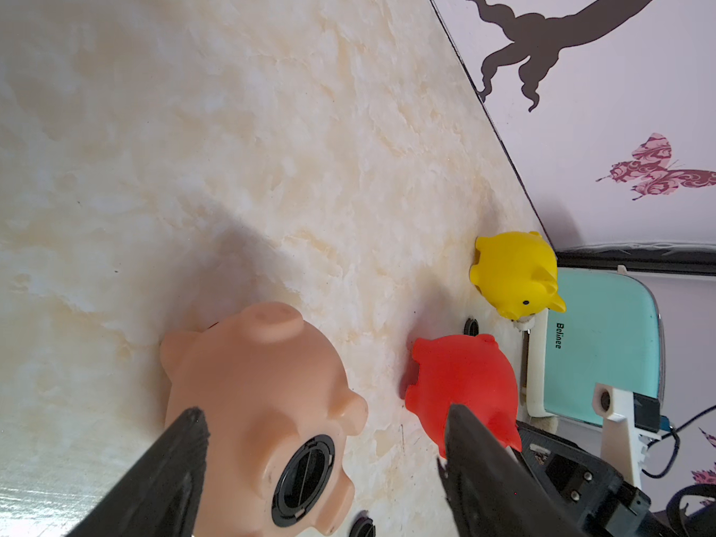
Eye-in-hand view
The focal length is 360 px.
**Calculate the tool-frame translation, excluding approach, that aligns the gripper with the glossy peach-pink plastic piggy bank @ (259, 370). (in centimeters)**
The alignment correction needed for the glossy peach-pink plastic piggy bank @ (259, 370) in the gripper's own frame is 3.0 centimeters left and 4.9 centimeters down.

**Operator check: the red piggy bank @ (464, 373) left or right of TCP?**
For alignment with the red piggy bank @ (464, 373), the direction of travel is right.

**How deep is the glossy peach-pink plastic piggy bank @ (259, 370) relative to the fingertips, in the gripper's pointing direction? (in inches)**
The gripper's remaining advance to be level with the glossy peach-pink plastic piggy bank @ (259, 370) is 2.5 inches.

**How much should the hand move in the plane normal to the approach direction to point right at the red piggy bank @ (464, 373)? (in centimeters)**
Aligning the claw with the red piggy bank @ (464, 373) in the gripper's frame takes 14.3 centimeters right and 19.4 centimeters down.

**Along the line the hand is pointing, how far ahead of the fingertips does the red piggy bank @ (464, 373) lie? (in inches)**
Ignoring sideways offset, the red piggy bank @ (464, 373) is ahead of the fingertips along the approach axis by 7.6 inches.

